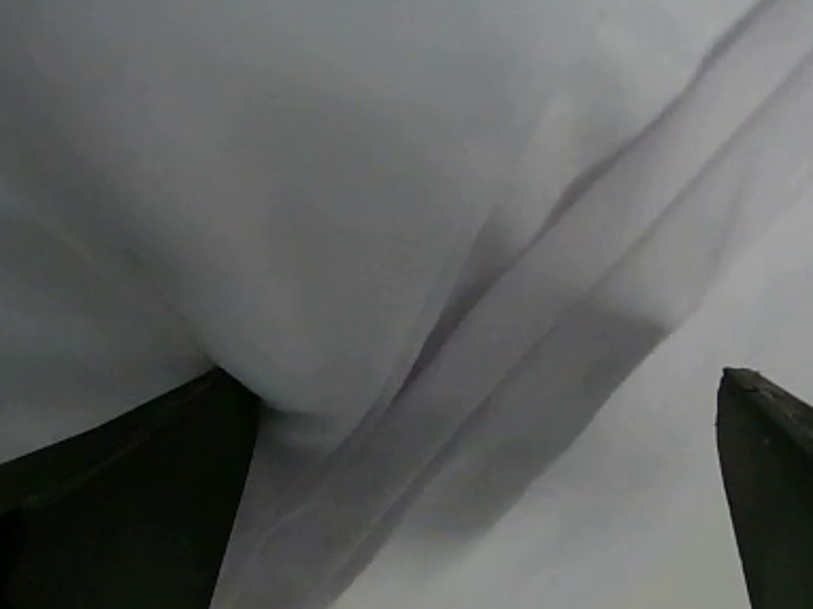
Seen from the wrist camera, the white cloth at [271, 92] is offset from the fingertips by 30 mm to the left.
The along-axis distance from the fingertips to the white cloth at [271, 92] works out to 18 mm.
